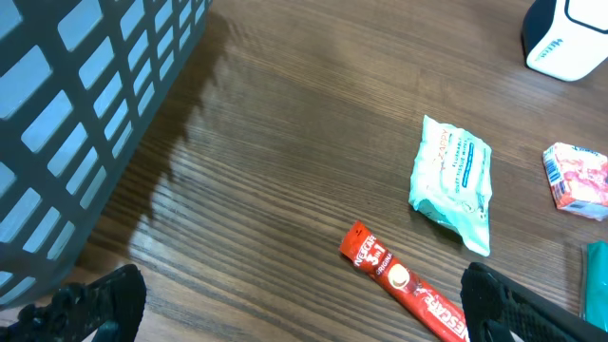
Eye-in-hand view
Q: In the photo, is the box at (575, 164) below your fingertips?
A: No.
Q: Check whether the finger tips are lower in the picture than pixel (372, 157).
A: Yes.
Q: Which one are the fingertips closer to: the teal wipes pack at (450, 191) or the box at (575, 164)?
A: The nearer one: the teal wipes pack.
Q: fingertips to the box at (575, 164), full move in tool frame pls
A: Shift 28.1 cm right, 6.1 cm down and 21.8 cm forward.
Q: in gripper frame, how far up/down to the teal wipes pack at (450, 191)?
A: Shift 6.1 cm down.
